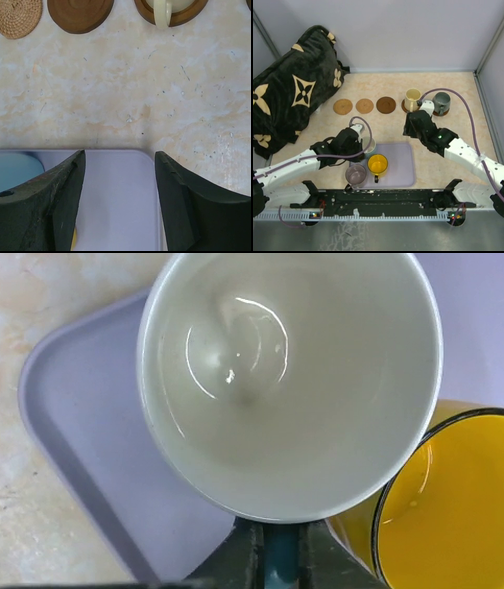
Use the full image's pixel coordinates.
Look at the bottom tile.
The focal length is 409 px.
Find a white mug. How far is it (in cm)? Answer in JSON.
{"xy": [289, 364], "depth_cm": 15.9}
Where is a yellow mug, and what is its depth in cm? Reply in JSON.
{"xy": [467, 499], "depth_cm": 20.8}
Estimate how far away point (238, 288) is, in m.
0.135
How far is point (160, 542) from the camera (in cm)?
21.1
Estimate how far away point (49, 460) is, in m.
0.184
